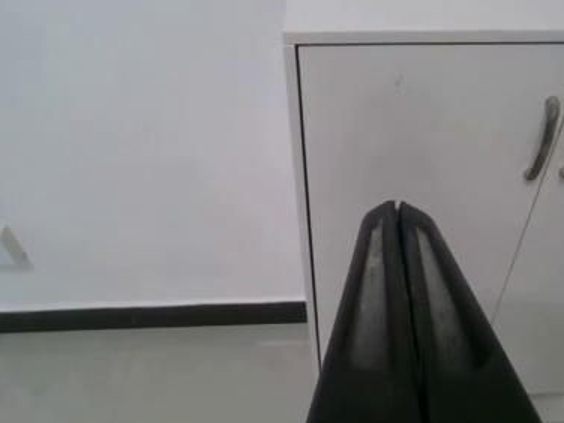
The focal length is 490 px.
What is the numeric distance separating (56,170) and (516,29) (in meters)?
0.701

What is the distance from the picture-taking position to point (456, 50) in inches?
14.71

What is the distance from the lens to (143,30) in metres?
0.673

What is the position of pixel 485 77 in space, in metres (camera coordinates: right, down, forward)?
(0.164, -0.109, 0.388)

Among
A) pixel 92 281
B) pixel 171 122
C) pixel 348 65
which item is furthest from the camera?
pixel 92 281

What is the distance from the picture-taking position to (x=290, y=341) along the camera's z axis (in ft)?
3.345

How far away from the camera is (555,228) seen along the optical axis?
19.79 inches

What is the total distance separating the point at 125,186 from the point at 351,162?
19.69 inches

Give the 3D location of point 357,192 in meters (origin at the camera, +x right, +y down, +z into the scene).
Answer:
(0.072, -0.018, 0.468)

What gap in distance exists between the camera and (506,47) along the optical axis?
372mm

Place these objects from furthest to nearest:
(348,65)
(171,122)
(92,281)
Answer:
(92,281)
(171,122)
(348,65)

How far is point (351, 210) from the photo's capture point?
48.2 cm

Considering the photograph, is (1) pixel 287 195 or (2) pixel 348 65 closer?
(2) pixel 348 65

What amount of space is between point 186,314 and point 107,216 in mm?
271

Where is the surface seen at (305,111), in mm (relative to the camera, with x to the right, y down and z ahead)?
(20, -81, 410)

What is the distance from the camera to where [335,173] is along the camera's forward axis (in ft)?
1.483

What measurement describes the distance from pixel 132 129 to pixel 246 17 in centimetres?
24.4

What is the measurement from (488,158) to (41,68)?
0.587 metres

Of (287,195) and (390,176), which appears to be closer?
(390,176)

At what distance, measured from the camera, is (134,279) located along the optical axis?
3.262 feet

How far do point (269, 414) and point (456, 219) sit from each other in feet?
1.971

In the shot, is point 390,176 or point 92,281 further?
point 92,281

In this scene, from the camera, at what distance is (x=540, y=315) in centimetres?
61.1
